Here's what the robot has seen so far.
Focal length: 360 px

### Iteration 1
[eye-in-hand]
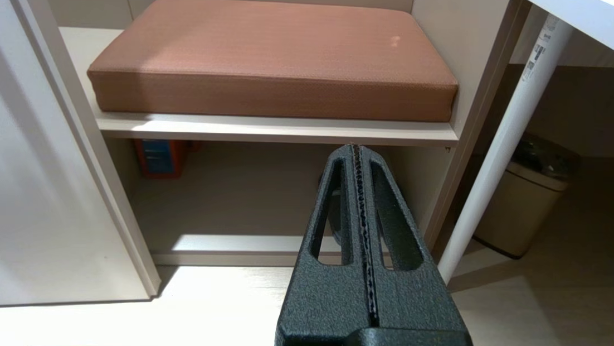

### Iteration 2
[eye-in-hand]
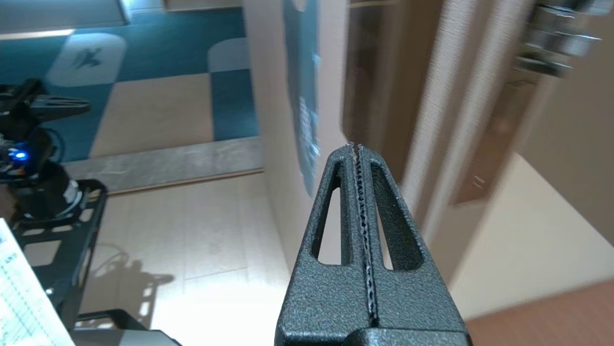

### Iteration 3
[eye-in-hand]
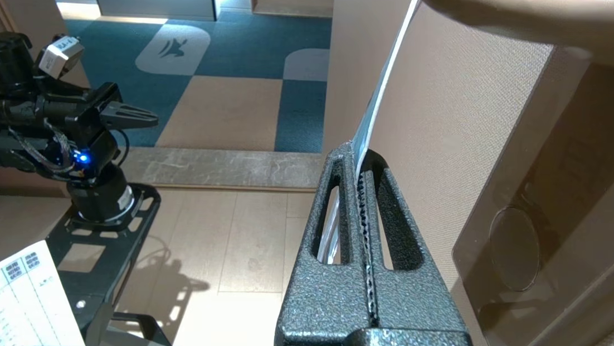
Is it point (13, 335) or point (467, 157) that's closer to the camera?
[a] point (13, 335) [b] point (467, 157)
b
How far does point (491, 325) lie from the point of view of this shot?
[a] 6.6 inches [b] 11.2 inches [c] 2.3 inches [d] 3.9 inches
a
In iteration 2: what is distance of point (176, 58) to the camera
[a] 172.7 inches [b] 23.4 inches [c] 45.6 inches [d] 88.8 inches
d
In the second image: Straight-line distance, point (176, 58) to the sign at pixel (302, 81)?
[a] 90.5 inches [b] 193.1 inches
a
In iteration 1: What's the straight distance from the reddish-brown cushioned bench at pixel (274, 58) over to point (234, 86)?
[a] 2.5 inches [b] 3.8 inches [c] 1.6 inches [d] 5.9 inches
b
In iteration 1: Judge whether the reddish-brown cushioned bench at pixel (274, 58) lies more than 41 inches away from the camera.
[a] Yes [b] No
b
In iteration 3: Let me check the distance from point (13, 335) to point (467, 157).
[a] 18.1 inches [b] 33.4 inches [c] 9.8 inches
a
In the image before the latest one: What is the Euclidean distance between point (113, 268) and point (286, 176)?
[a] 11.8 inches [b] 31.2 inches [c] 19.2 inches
b
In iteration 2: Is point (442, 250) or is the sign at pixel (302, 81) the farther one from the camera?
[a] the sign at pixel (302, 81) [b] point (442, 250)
b
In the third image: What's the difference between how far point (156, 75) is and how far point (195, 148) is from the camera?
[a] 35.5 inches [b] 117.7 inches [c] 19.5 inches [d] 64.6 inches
c
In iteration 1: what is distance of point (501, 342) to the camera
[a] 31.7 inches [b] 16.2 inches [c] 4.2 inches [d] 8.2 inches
a
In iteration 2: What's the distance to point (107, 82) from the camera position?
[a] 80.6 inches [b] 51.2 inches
a
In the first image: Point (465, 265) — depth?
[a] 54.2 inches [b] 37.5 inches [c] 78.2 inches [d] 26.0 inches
b
